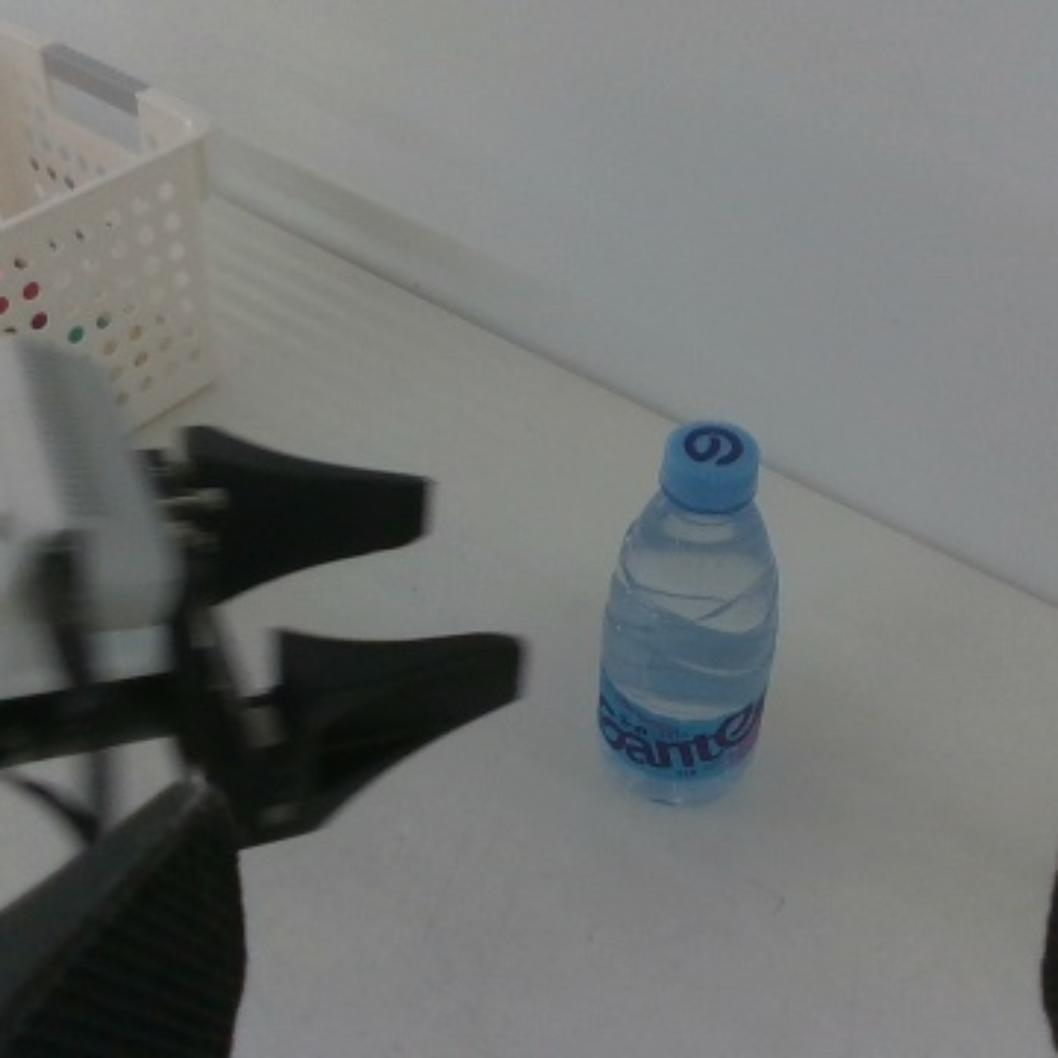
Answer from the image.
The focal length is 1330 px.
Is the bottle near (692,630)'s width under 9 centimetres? yes
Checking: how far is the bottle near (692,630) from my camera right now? Close to 45.0 centimetres.
